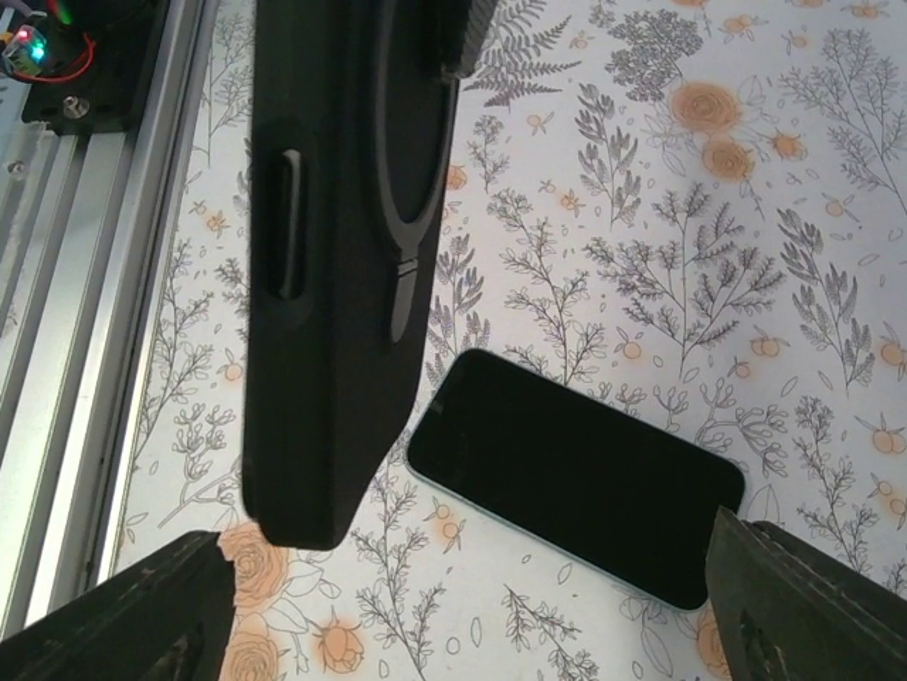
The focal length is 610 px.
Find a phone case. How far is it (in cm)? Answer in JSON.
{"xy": [360, 63], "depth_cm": 7.8}
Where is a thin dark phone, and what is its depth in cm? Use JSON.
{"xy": [557, 461], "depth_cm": 28.0}
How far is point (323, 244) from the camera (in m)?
0.081
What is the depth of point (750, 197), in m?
0.344
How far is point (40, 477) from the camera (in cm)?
29.0
